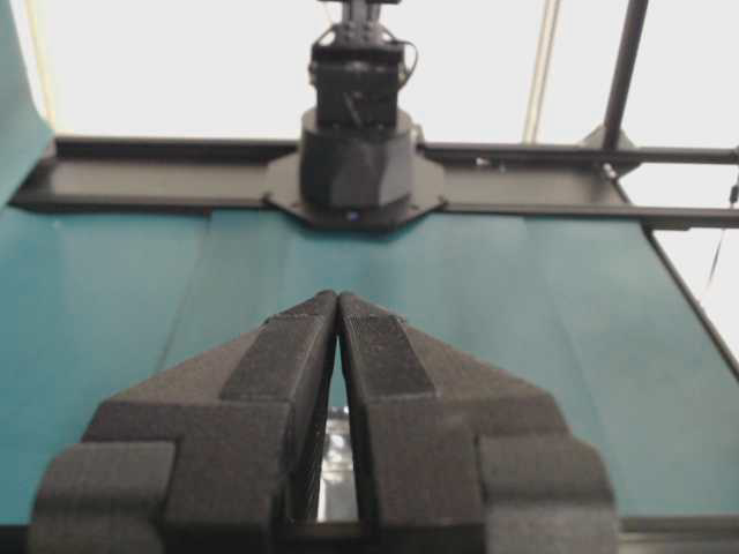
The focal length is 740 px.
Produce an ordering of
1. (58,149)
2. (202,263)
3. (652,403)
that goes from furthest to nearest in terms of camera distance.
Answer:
(58,149) > (202,263) > (652,403)

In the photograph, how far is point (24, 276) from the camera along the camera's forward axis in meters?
0.697

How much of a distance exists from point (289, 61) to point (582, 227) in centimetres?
53.1

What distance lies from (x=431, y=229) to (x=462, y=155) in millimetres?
195

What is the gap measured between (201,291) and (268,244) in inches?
4.13

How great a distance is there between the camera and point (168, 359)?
0.581m

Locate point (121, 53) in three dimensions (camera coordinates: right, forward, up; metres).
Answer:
(-0.345, 1.082, 0.324)

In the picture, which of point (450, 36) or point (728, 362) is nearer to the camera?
point (728, 362)

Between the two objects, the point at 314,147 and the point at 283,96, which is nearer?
the point at 314,147

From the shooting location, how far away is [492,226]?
31.63 inches

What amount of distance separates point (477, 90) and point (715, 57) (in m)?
0.361

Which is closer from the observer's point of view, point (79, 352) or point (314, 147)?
point (79, 352)

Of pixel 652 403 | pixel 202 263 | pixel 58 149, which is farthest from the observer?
pixel 58 149

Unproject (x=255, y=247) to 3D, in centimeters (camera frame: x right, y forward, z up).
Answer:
(-10.1, 74.4, 2.5)

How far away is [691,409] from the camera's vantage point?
558 mm

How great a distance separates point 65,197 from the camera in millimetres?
815

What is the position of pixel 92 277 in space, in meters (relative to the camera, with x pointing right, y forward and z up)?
(-0.249, 0.694, -0.005)

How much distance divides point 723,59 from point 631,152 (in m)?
0.291

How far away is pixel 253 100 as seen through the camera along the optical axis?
1131mm

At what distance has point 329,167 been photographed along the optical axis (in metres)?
0.768

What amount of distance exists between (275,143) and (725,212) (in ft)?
1.794

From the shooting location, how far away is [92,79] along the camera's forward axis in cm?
109.9

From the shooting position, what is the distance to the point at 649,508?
477 mm
